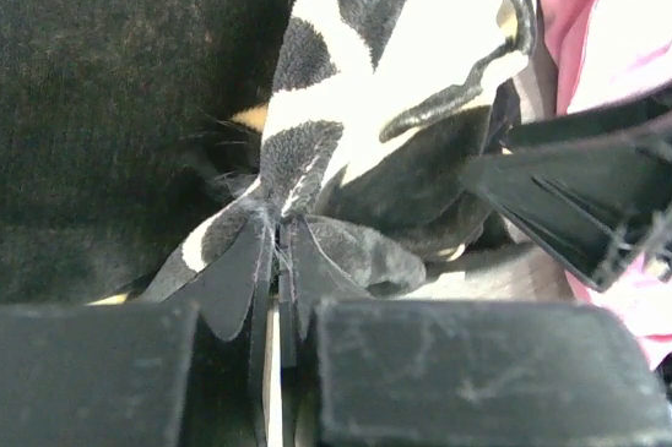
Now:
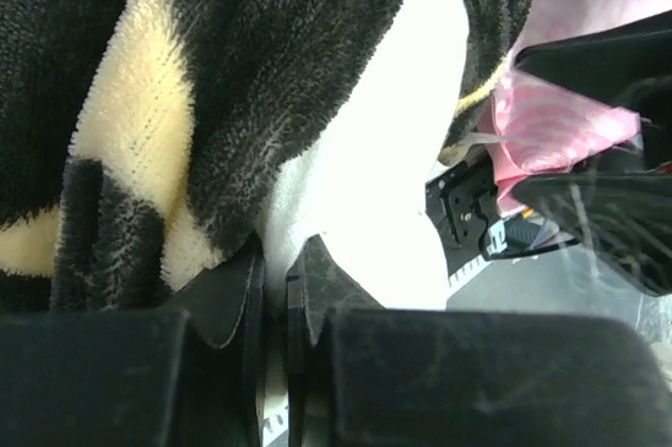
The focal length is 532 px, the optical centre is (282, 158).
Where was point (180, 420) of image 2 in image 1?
on the gripper
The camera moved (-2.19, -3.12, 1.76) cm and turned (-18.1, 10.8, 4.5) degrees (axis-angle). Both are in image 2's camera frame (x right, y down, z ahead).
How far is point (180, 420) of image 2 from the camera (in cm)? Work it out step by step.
Same point in image 1: it moves with the camera, so can't triangulate
Depth ~ 3.6 cm
